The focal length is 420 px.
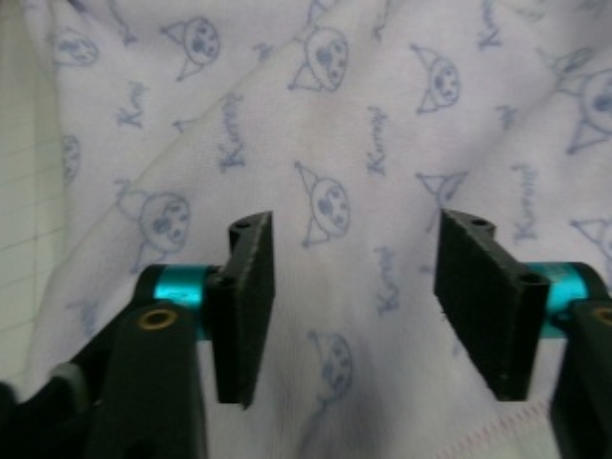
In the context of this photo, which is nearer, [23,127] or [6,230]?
[6,230]

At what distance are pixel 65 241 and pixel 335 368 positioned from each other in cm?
12.0

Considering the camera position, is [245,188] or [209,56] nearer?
[245,188]

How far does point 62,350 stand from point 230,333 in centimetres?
8.1

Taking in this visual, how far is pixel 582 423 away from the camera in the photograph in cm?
6.3

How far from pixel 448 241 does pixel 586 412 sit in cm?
4.3

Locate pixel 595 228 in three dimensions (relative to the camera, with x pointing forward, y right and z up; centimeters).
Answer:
(15.1, 10.7, 0.0)

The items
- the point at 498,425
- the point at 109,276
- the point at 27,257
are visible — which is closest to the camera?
the point at 498,425

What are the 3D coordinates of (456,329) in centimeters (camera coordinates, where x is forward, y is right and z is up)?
(9.1, 3.3, -2.2)

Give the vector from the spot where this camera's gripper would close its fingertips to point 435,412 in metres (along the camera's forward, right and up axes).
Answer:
(0.013, 0.028, -0.049)

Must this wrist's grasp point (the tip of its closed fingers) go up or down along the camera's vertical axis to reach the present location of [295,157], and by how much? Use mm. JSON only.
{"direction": "up", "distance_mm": 35}

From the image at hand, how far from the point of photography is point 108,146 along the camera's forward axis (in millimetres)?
183

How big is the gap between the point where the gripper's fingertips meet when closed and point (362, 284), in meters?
0.037

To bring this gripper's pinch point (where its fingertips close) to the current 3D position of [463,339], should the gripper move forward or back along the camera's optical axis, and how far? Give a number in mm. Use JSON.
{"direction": "back", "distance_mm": 24}

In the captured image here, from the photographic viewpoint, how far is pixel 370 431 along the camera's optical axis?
0.413 ft

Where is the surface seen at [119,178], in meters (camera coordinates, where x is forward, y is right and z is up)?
(0.177, -0.079, 0.022)

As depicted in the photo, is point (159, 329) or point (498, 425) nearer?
point (159, 329)

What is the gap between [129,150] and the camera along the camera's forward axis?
18.4 cm

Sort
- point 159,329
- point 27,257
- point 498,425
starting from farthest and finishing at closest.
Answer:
point 27,257 > point 498,425 > point 159,329

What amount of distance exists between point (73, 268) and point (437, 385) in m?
0.127

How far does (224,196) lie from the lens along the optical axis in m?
0.163

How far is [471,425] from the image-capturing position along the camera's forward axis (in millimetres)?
121

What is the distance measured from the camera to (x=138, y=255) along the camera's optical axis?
152mm

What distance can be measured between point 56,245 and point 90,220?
0.063ft

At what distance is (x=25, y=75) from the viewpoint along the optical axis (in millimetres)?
241

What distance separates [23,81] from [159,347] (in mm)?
247

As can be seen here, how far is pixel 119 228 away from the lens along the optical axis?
0.154m
